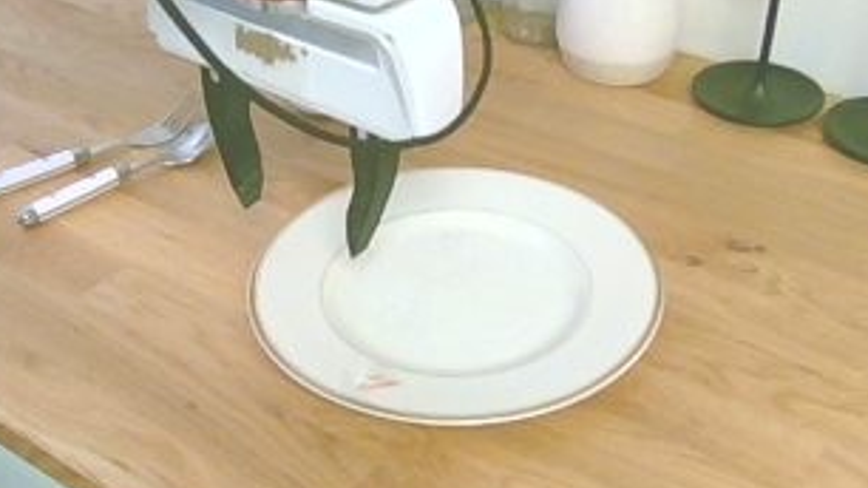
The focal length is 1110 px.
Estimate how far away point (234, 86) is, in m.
0.64
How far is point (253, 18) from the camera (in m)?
0.59
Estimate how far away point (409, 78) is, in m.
0.54
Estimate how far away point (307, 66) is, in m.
0.58
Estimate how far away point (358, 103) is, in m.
0.57
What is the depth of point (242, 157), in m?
0.67
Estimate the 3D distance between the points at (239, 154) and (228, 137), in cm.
1.2
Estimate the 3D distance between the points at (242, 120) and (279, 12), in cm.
9.4
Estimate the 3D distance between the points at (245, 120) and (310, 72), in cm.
8.9
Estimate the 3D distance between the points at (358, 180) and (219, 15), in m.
0.12
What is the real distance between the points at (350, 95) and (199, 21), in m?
0.11
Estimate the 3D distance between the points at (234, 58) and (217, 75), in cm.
3.1
